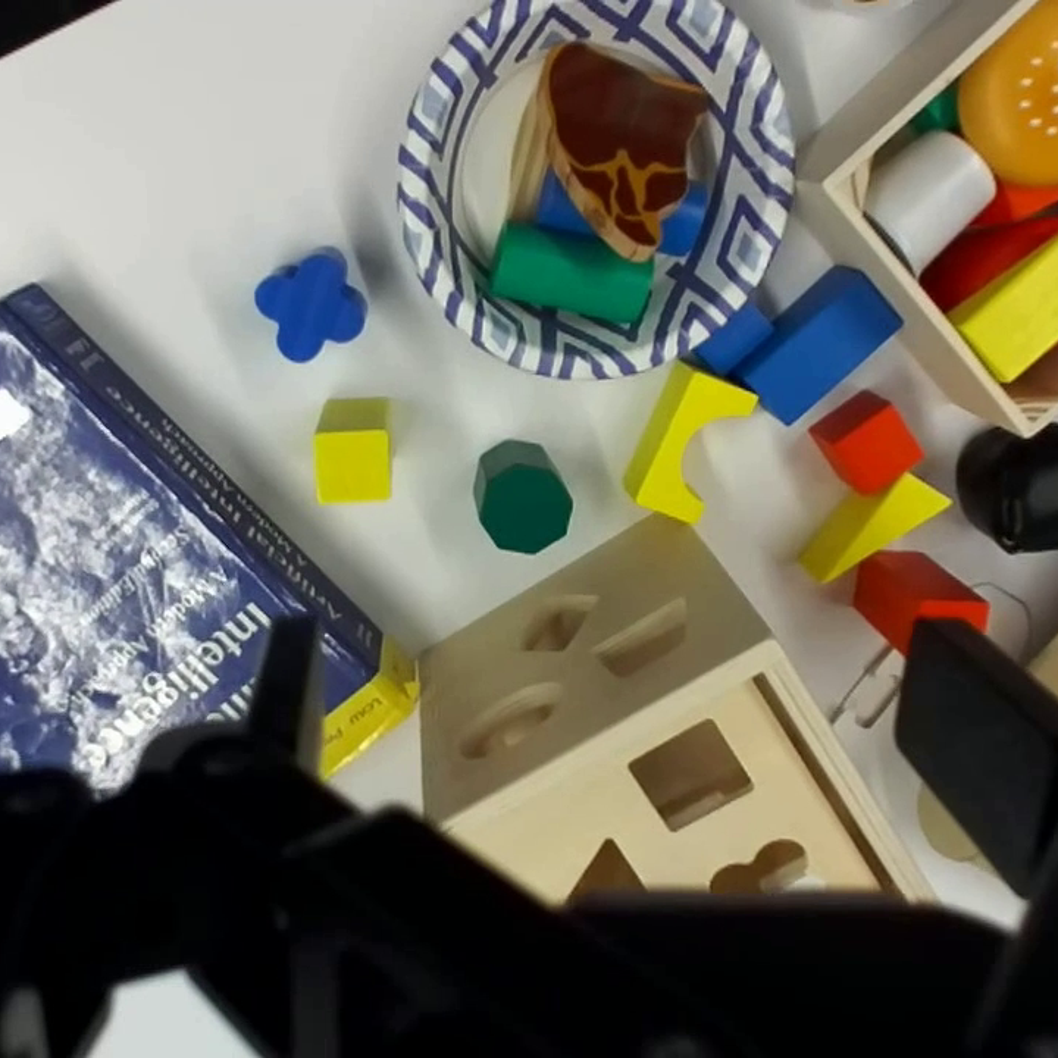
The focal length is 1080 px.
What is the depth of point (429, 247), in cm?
42.1
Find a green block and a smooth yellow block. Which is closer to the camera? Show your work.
Green block: at (562, 269), depth: about 42.2 cm
Smooth yellow block: at (869, 519), depth: about 46.6 cm
Compare the depths: 42.2 < 46.6
Closer: green block
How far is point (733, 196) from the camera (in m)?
0.430
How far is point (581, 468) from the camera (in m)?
0.489
